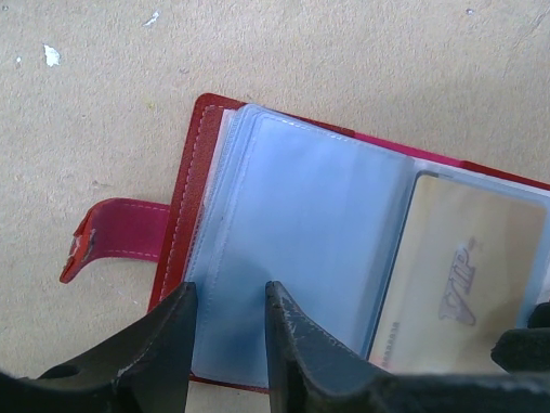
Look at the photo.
What distance separates the point at 56,322 from the camera? Use cm. Tell me briefly.
The point at 56,322 has a depth from the camera of 14.8 centimetres.

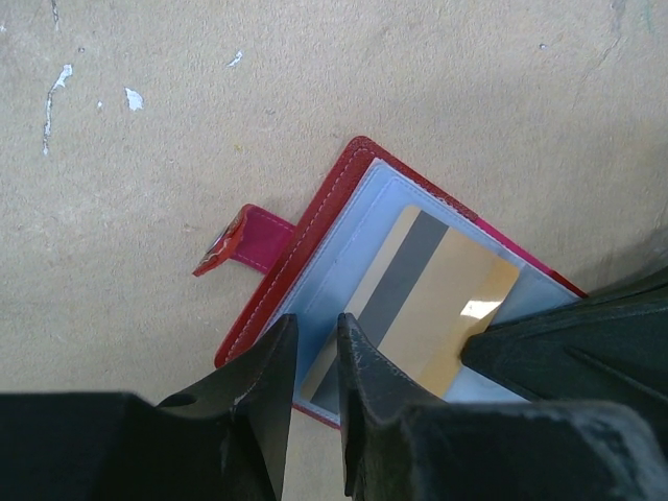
What distance separates the point at 538,379 from the camera? Use cm. Tell me briefly.
The point at 538,379 has a depth from the camera of 14.9 centimetres.

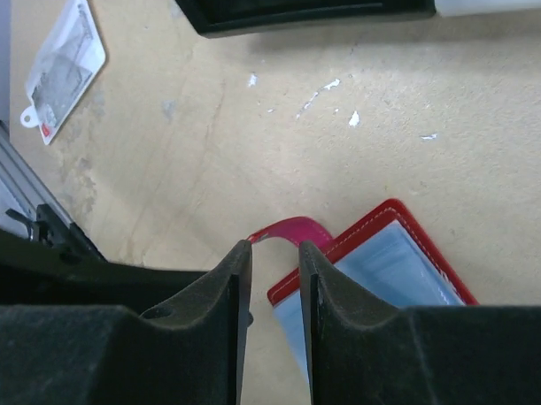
What distance separates the point at 244,152 from the camera? Use cm. Tell me briefly.
The point at 244,152 has a depth from the camera of 21.8 centimetres.

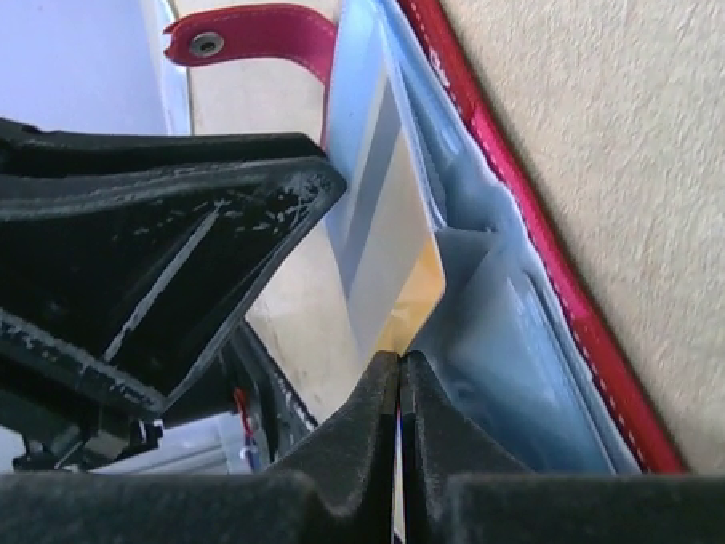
What distance separates the point at 680,271 from the camera? Use cm. Tell me briefly.
The point at 680,271 has a depth from the camera of 8.6 centimetres.

